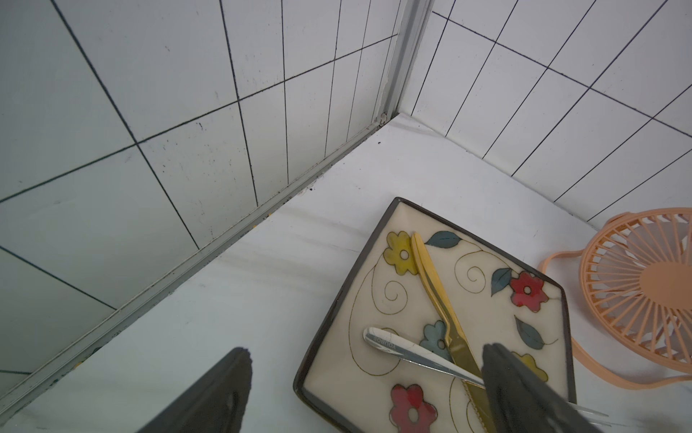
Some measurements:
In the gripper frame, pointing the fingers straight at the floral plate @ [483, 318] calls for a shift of 0.124 m right and 0.099 m down.
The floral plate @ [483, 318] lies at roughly 0.233 m from the camera.
